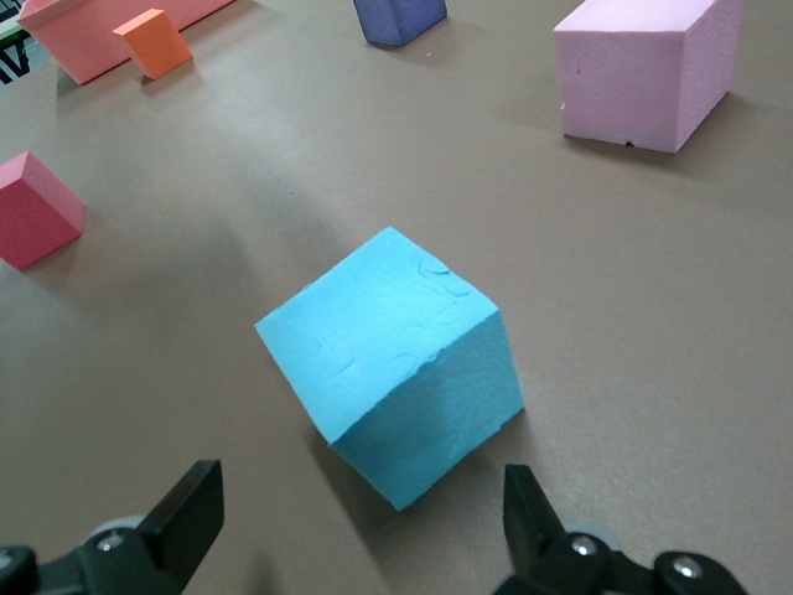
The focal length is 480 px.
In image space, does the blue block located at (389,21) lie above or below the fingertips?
above
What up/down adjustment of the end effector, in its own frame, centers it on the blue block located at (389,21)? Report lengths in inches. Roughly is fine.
up: 11
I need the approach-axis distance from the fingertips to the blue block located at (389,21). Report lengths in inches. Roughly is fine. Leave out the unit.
12
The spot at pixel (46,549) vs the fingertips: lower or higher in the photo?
lower
